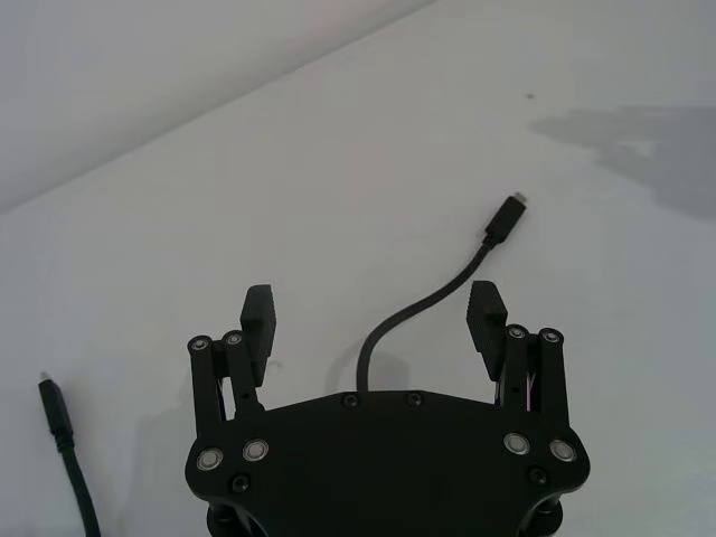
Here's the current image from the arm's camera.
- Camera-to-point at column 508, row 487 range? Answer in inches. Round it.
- About 3 inches.
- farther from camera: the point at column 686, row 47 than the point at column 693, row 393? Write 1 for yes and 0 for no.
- 1
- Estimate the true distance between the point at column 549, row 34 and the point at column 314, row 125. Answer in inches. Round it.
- About 8 inches.
